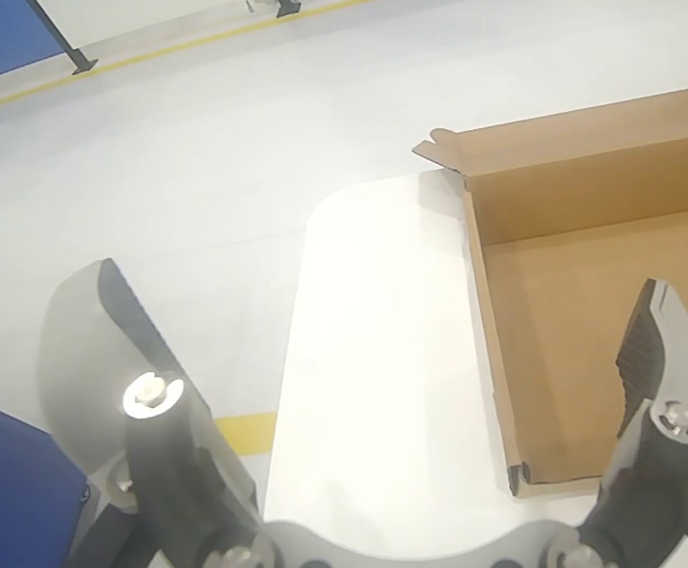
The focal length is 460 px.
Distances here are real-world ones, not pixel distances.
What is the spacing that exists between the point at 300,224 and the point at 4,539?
3.668 feet

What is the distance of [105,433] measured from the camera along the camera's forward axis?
0.089m

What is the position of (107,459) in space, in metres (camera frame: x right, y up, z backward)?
(-0.042, -0.031, -0.089)

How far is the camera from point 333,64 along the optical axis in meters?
2.331

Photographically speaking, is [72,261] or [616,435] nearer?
[616,435]

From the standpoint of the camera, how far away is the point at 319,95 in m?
2.177

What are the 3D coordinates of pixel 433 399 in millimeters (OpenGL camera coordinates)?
(65, -85, -336)

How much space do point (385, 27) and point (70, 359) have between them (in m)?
2.723

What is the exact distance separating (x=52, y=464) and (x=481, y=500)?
3.904ft

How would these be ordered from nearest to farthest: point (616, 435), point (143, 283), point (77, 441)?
point (77, 441), point (616, 435), point (143, 283)

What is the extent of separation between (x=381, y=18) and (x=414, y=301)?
2570mm

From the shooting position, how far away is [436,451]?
0.314 m

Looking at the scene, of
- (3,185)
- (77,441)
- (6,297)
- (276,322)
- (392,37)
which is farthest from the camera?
(3,185)

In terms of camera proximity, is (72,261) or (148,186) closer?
(72,261)

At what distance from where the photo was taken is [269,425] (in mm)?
1252

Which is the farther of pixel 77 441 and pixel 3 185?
pixel 3 185

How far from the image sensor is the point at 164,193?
2.085 metres

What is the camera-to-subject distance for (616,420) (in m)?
0.276

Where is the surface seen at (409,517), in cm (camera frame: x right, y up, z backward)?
(4.1, -14.9, -29.5)

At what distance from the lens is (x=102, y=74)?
3.257 metres

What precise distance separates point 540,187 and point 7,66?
4.396 meters

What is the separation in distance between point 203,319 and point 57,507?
0.605 m

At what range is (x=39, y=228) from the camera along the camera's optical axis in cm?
223.2
